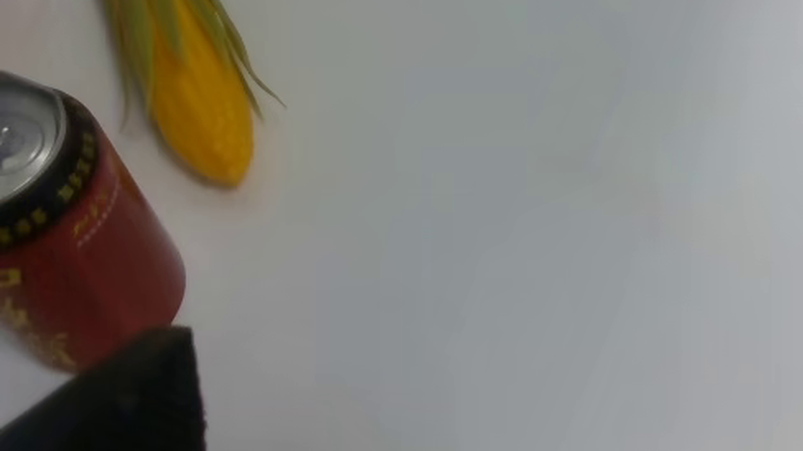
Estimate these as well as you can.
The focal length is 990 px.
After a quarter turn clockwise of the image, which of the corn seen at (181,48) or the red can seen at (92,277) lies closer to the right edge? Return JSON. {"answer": "the corn"}
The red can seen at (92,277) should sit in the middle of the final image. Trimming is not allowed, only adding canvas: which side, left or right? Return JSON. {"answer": "left"}
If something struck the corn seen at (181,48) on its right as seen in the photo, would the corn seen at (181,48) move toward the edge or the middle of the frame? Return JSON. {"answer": "the edge"}
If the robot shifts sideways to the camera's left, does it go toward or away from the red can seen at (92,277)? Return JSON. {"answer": "toward"}
